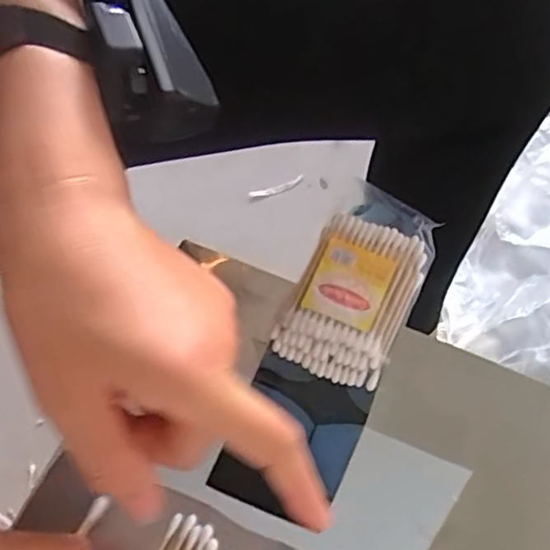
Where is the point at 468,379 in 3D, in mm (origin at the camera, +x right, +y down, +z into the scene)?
(106, 57, 331)

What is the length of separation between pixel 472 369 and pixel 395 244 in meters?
0.081

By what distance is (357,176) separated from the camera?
2.975 feet

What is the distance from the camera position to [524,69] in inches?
15.41

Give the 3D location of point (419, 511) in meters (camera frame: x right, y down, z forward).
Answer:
(0.071, 0.115, 0.298)

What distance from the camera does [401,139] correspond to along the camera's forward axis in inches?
18.63

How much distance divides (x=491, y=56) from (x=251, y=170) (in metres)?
0.550

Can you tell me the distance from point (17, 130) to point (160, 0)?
0.092m

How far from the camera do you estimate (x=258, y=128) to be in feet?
1.688

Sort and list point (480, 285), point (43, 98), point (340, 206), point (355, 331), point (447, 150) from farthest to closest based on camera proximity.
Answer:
point (340, 206)
point (480, 285)
point (447, 150)
point (355, 331)
point (43, 98)

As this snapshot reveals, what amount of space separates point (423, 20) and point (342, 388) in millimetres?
265

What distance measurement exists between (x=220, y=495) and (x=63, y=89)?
193 millimetres

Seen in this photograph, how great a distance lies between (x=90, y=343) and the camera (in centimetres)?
21.7

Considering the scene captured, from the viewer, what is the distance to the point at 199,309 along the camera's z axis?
0.242 metres

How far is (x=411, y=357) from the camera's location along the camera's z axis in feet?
1.116

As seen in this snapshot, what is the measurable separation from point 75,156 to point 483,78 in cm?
28.7

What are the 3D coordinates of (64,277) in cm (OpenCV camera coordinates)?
(-6.9, 0.1, 22.5)

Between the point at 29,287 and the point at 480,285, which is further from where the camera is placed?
the point at 480,285

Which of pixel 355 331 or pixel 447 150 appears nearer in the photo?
pixel 355 331

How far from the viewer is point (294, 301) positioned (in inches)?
13.39

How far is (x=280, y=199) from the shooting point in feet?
3.114

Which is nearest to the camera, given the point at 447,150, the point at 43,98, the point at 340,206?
the point at 43,98
